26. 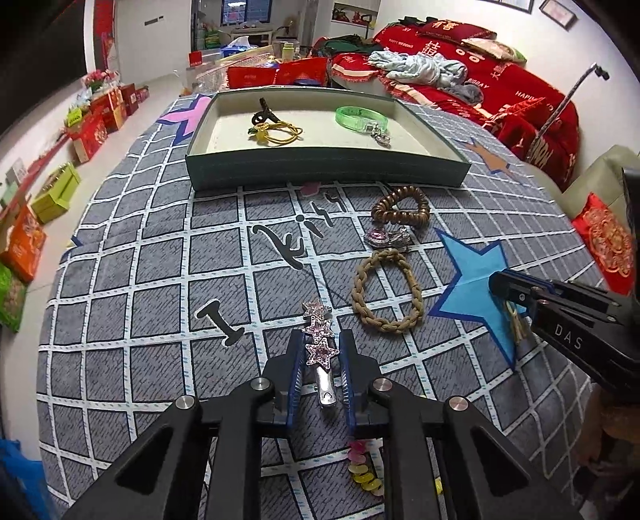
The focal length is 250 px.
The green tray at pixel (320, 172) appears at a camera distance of 20.3 centimeters.
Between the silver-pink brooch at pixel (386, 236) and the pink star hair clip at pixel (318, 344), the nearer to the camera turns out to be the pink star hair clip.
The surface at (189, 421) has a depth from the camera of 5.5 centimeters.
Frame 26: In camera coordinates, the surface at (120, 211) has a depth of 16.5 centimeters.
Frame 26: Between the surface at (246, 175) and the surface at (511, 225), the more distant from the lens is the surface at (511, 225).
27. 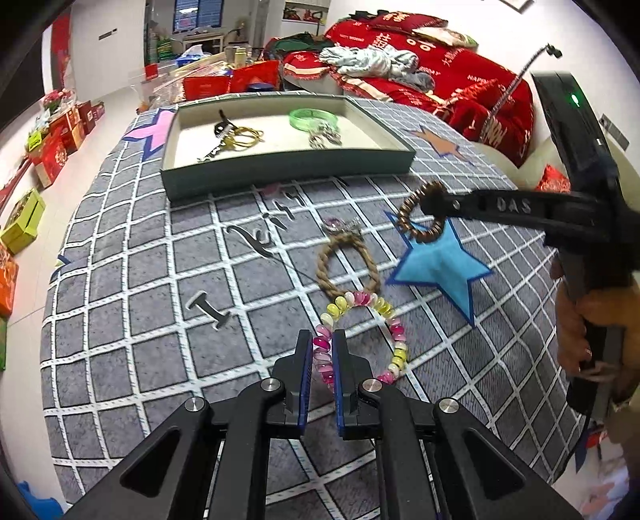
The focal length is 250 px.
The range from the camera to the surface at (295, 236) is 19.6 centimeters.
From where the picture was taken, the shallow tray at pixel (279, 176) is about 22.9 centimeters away.
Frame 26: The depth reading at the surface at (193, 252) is 15.2 centimeters.
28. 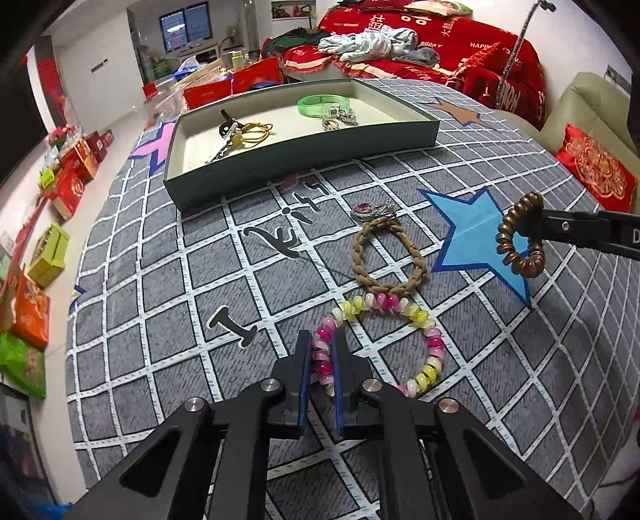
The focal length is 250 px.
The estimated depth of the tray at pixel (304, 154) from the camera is 19.9 centimeters.
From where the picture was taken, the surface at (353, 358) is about 9.5 centimeters away.
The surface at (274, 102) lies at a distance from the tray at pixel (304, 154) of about 20.1 centimeters.
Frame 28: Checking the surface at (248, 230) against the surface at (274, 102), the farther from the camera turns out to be the surface at (274, 102).
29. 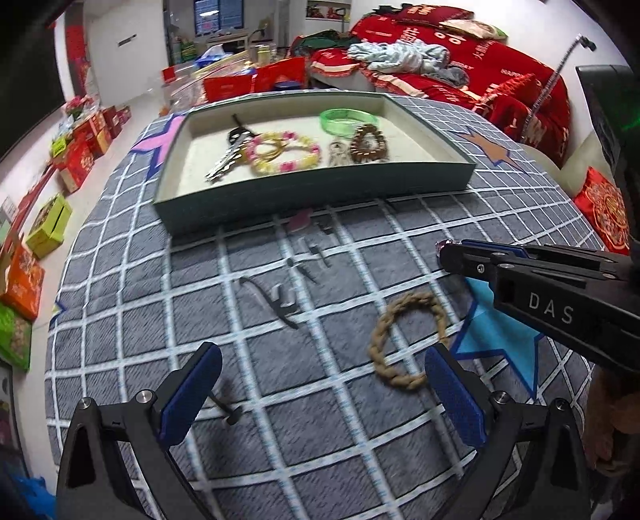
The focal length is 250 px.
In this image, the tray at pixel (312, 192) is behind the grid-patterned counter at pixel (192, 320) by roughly 4.3 centimeters.
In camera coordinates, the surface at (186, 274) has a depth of 14.7 centimeters.
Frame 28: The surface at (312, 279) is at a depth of 15.0 centimeters.
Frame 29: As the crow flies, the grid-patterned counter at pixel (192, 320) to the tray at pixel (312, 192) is 12.0 centimeters.
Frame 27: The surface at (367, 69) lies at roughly 112.2 centimeters from the camera.
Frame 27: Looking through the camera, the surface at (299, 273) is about 17.8 centimeters away.
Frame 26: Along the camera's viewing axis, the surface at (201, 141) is 20.8 centimeters out.
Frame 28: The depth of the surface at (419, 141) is 23.1 centimeters.
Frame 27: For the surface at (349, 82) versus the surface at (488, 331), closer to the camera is the surface at (488, 331).
